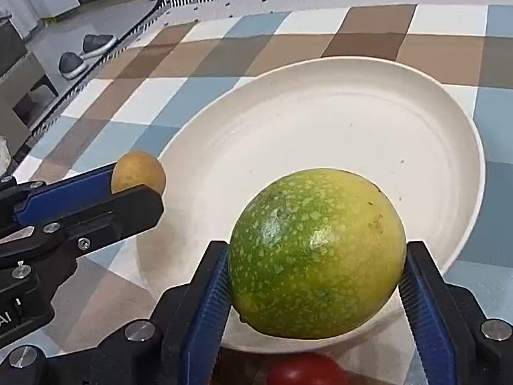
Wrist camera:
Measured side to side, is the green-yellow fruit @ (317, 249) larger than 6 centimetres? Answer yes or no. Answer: no
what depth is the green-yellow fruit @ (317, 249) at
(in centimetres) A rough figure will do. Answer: About 9 centimetres from the camera.
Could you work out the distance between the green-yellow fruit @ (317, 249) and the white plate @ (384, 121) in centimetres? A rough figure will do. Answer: roughly 17 centimetres
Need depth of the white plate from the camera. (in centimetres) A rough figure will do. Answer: It's about 25 centimetres away.
